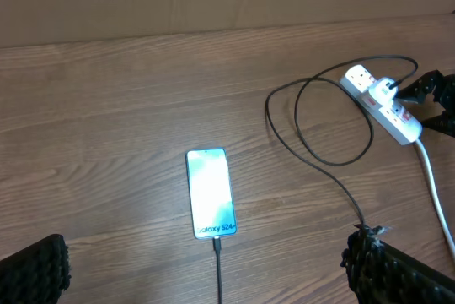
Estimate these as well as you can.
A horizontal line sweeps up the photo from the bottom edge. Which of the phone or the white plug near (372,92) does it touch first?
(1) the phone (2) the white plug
1
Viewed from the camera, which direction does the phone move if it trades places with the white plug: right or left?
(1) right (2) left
1
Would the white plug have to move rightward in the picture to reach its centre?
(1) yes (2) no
2
